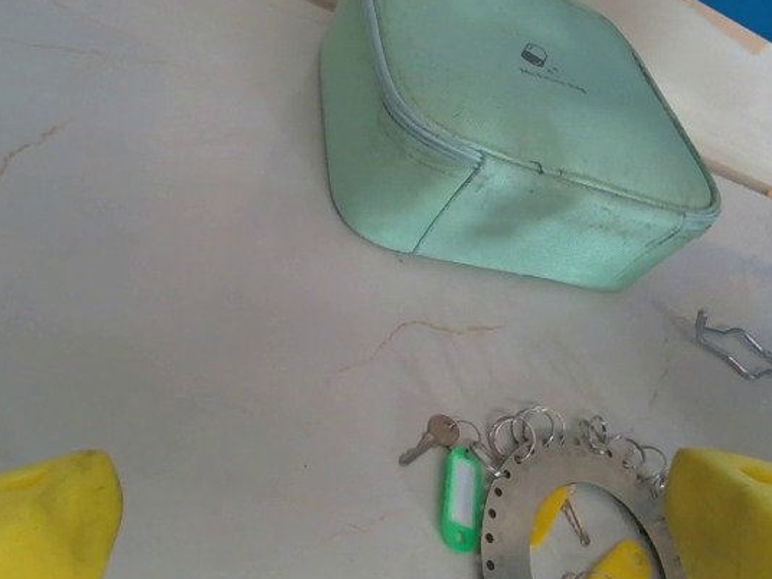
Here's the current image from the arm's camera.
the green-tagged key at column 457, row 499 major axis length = 47 mm
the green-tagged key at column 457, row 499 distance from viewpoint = 267 mm
